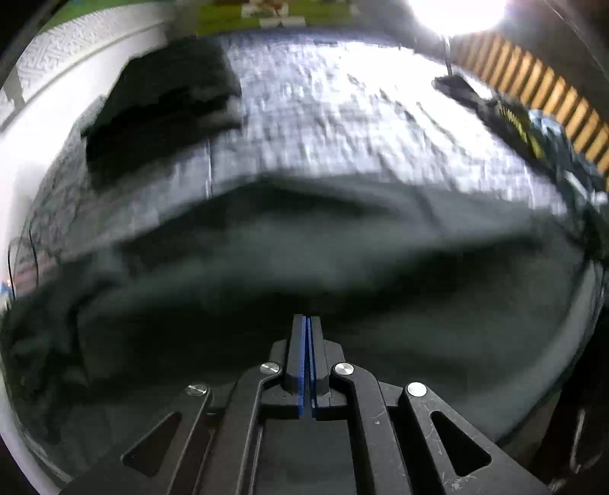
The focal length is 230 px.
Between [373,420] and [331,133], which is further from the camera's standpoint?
[331,133]

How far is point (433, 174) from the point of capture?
24.9 cm

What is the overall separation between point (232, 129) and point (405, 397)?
31.2 centimetres

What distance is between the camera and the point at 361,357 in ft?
0.476

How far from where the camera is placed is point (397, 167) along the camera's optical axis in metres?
0.249

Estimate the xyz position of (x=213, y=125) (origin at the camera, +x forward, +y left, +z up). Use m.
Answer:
(0.243, 0.113, 0.164)

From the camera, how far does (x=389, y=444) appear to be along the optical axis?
0.132 feet

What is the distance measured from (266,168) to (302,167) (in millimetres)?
39

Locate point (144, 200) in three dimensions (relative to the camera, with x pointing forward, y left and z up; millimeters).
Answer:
(210, 177, 62)

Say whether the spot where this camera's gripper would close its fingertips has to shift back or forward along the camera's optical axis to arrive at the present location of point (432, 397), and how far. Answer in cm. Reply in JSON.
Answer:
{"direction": "back", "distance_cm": 7.5}

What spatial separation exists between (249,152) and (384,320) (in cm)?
22.9

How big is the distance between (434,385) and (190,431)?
0.164 metres

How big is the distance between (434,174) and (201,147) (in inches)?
11.50

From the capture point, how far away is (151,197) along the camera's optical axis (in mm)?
212

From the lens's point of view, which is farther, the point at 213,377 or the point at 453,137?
the point at 453,137

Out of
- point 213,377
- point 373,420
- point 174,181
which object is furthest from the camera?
point 174,181

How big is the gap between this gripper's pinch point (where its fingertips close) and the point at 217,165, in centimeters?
19.9

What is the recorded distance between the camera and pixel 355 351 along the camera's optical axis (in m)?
0.147

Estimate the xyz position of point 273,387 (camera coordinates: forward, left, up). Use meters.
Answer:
(0.069, 0.010, -0.044)

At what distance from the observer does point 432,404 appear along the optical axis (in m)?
0.053

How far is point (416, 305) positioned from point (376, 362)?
5.2 centimetres

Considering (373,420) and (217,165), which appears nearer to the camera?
(373,420)

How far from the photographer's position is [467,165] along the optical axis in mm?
266

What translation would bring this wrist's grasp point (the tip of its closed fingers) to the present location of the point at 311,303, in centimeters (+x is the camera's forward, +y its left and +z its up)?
(2.5, -0.5, 0.4)

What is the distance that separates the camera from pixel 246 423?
49 millimetres

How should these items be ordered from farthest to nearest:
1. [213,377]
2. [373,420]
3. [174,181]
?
[174,181] > [213,377] > [373,420]

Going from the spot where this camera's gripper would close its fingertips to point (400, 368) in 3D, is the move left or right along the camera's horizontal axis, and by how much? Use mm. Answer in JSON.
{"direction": "right", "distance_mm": 69}
